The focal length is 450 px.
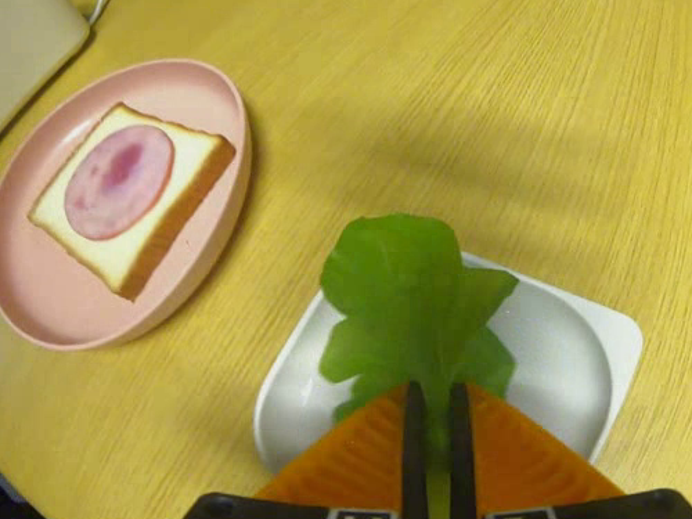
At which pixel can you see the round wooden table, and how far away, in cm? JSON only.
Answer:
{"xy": [583, 115], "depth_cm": 22.4}

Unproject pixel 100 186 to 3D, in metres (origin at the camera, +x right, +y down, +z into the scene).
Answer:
(-0.147, -0.043, 0.236)

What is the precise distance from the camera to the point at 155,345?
221 mm

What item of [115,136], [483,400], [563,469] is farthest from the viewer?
[115,136]

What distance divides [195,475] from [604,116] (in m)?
0.314

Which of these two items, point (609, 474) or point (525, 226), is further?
point (525, 226)

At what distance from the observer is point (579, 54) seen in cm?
24.4

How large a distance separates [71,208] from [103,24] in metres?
0.315

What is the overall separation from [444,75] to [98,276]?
24.5cm

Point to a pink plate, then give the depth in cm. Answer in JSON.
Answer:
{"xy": [60, 294], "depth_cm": 23.3}

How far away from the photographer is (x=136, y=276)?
8.59 inches

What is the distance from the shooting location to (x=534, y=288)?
0.184 metres

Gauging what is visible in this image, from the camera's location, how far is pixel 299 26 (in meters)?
0.307

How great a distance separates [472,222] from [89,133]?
25.2 centimetres

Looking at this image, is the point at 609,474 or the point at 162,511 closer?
the point at 609,474

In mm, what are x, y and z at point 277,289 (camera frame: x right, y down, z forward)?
(-34, 17, 222)

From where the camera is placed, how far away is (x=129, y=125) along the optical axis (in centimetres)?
25.3

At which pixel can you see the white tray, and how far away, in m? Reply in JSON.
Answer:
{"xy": [579, 363], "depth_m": 0.171}

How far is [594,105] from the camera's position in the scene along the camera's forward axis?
0.738 feet

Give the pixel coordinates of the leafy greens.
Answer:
(408,298)

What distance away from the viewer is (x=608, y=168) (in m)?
0.207
